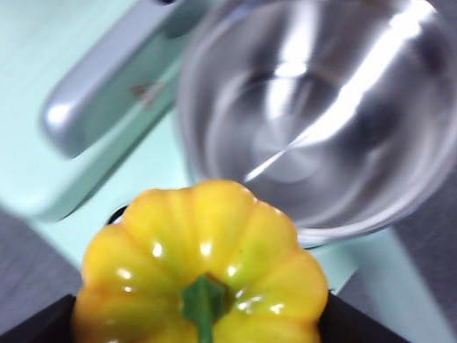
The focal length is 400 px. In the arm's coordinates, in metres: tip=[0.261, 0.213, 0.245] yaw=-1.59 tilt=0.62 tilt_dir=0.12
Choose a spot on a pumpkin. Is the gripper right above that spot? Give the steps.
Pumpkin: pixel (201, 300)
Spot straight below the gripper: (199, 306)
Error right in the image ≈ 0.004 m
Error up in the image ≈ 0.001 m
Image right, in the arm's axes = (cos(yaw), sin(yaw)) = (cos(-1.59), sin(-1.59)) = (-0.019, -1.000)
Image up, in the arm's axes = (-sin(yaw), cos(yaw)) = (1.000, -0.019)
Move = error right × image right + error up × image up = 0.004 × (-0.019, -1.000) + 0.001 × (1.000, -0.019) = (0.001, -0.004) m
New position = tip + move = (0.261, 0.213) + (0.001, -0.004) = (0.262, 0.209) m
Length of the move = √(0.001² + (-0.004)²) = 0.004 m
Lined up (within 0.02 m)? 0.004 < 0.02, so yes
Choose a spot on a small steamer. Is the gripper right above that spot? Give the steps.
Small steamer: pixel (323, 106)
Spot straight below the gripper: (199, 306)
Error right in the image ≈ 0.076 m
Error up in the image ≈ 0.139 m
Image right, in the arm's axes = (cos(yaw), sin(yaw)) = (cos(-1.59), sin(-1.59)) = (-0.019, -1.000)
Image up, in the arm's axes = (-sin(yaw), cos(yaw)) = (1.000, -0.019)
Move = error right × image right + error up × image up = 0.076 × (-0.019, -1.000) + 0.139 × (1.000, -0.019) = (0.138, -0.079) m
New position = tip + move = (0.261, 0.213) + (0.138, -0.079) = (0.399, 0.134) m
Length of the move = √(0.138² + (-0.079)²) = 0.159 m
Lined up (within 0.02 m)? 0.159 ≥ 0.02, so no
